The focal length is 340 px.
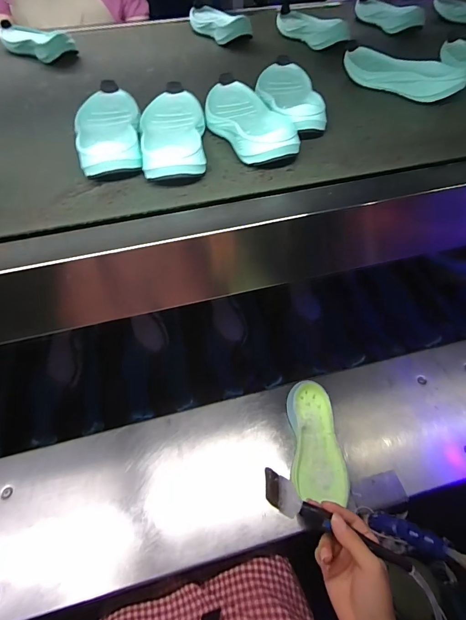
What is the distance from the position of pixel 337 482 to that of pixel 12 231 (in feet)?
1.86

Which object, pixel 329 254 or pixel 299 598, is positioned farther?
pixel 329 254

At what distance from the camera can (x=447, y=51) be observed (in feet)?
1.89

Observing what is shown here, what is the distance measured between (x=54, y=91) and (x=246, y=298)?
533mm

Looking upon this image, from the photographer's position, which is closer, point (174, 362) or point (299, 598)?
point (299, 598)

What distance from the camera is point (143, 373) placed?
76.1 cm

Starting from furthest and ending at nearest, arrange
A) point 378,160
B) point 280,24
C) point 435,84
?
point 280,24, point 435,84, point 378,160

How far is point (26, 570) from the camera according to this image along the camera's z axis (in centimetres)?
51.3

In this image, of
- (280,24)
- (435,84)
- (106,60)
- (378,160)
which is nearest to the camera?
(378,160)

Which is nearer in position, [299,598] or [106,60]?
[299,598]

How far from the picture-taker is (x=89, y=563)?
52.4 cm

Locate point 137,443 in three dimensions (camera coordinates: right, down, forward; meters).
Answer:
(-0.173, 0.242, 0.620)

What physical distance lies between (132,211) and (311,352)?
1.795ft

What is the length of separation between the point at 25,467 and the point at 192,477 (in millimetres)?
296

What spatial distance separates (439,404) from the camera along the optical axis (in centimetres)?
64.8

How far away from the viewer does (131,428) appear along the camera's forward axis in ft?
2.08

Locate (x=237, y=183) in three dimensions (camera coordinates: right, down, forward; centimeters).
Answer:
(0.5, -14.2, 38.5)

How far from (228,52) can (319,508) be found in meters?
0.80

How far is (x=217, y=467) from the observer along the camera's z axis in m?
0.59

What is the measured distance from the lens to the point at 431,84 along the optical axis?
49.2 cm

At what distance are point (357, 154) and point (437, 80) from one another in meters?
0.21

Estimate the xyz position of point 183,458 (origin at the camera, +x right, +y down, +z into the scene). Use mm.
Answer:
(-86, 261, 602)

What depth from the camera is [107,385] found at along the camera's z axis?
0.74 metres
